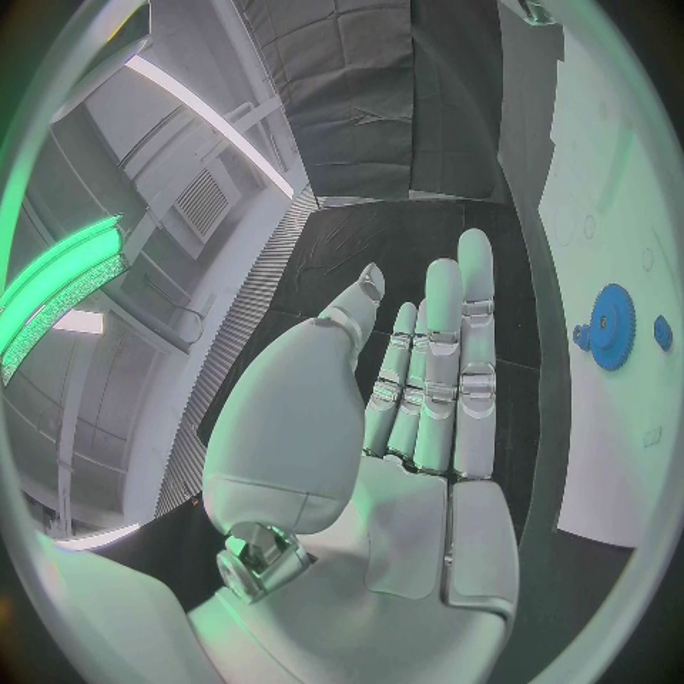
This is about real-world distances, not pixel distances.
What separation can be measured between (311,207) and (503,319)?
158.2 cm

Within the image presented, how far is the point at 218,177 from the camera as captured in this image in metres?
1.482

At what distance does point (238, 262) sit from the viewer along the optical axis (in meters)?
1.527

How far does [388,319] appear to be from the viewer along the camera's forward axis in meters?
0.823

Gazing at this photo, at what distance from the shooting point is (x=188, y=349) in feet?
4.182

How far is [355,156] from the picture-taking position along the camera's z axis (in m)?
1.017

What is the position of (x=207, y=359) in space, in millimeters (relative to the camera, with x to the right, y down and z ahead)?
(-949, 86, 1142)

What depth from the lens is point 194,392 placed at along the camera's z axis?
1059 millimetres

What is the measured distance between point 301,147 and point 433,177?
88.9 centimetres

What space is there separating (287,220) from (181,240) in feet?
3.480

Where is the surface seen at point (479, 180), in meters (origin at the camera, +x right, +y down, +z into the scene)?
(0.751, -0.733, 0.784)

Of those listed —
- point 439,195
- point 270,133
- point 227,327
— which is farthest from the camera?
point 270,133

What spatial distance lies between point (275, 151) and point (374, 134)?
2.172 meters

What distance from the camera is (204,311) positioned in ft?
4.575

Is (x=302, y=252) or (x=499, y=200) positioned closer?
(x=499, y=200)

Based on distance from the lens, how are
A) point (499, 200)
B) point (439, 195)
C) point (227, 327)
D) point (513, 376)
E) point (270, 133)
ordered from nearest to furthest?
point (513, 376) → point (499, 200) → point (439, 195) → point (227, 327) → point (270, 133)

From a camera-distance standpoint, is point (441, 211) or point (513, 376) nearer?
point (513, 376)

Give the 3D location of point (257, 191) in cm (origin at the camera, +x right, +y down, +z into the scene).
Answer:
(-116.3, -162.1, 212.6)

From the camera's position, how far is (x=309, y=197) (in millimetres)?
1647

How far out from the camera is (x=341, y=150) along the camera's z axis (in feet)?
3.334

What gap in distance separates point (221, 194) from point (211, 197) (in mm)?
128

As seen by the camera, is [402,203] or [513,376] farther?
[402,203]

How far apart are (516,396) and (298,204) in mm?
1987
